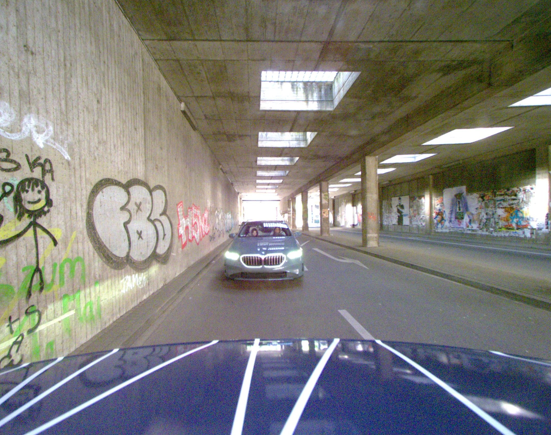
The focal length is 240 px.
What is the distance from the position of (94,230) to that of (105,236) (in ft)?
0.80

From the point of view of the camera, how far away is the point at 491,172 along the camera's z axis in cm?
1433

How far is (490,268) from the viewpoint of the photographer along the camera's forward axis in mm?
7544

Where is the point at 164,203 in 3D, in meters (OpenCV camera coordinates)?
(-2.64, -0.32, 5.30)

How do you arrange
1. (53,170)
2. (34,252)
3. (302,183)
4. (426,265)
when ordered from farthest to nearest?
(302,183), (426,265), (53,170), (34,252)

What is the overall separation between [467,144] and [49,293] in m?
15.5

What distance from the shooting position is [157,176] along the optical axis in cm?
501

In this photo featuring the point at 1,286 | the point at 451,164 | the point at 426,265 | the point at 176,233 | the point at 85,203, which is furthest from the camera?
the point at 451,164

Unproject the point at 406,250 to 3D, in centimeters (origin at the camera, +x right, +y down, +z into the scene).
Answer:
(593, 153, 1138)

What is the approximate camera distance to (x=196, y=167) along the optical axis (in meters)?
8.46

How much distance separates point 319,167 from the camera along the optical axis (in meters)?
15.3

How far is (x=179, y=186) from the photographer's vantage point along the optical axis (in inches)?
254

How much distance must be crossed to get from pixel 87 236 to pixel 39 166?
100cm

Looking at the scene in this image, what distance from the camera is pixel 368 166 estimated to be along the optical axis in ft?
35.6

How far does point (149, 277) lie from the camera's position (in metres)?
4.44

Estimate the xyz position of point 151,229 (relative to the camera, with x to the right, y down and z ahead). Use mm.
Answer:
(-2584, 248, 4630)

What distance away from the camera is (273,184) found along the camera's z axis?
2258cm

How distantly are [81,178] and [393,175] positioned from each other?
21.1 meters

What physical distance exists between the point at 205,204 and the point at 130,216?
6.21m

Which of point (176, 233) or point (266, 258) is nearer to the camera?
point (266, 258)

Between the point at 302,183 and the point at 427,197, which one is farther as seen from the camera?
the point at 302,183

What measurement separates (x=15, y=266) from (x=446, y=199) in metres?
21.1

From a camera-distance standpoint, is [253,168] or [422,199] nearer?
[253,168]
